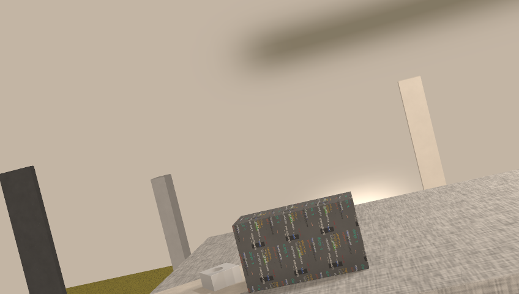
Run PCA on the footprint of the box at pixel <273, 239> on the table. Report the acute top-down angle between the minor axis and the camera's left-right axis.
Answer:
Approx. 81°
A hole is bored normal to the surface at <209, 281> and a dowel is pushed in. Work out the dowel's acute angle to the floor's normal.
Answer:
Approx. 89°
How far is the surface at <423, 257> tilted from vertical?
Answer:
Approx. 90°
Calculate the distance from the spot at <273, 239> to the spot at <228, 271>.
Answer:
Approx. 150 mm
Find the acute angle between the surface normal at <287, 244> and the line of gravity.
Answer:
Approx. 90°
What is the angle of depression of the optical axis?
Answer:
Approx. 1°
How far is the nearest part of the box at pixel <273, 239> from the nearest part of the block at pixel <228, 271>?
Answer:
Approx. 28 mm
